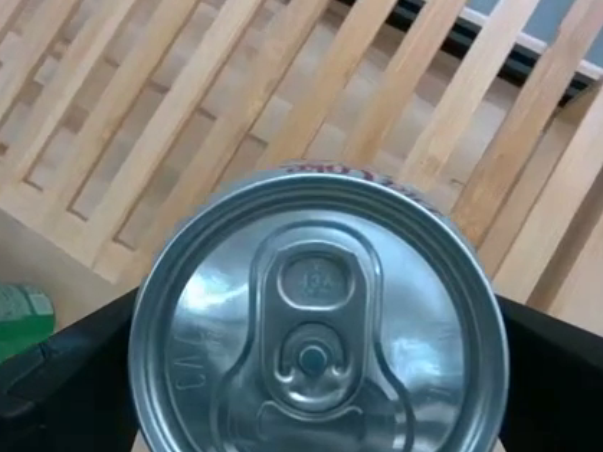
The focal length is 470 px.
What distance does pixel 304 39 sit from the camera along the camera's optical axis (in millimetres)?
212

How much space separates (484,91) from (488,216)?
0.054m

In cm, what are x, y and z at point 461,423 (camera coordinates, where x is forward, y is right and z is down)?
(6.9, 2.3, 2.9)

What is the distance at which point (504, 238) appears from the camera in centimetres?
19.4

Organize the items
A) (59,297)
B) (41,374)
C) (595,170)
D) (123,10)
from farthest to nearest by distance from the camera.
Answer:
1. (59,297)
2. (123,10)
3. (595,170)
4. (41,374)

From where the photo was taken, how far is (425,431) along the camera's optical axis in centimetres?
6.8

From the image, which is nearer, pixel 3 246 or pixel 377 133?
pixel 377 133

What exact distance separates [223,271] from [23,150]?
19.2 cm

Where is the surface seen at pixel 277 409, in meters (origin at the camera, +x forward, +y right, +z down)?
(0.066, -0.004, 0.026)

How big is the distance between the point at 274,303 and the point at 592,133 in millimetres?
186

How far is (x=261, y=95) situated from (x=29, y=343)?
0.868 feet

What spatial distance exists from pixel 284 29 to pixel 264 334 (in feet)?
0.588

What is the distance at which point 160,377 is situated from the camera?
0.069 metres

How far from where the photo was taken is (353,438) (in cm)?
6.7

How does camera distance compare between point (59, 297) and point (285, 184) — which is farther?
point (59, 297)

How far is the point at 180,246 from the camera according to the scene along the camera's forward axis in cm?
6.9

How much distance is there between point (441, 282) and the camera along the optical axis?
0.068m

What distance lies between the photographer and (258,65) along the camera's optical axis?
0.211m

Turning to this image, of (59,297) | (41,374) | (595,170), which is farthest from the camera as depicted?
(59,297)

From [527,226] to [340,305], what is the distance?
0.154 m

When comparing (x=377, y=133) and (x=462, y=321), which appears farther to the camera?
(x=377, y=133)

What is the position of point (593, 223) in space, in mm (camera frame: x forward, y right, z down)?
(193, 117, -1)

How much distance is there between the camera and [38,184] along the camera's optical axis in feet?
0.699
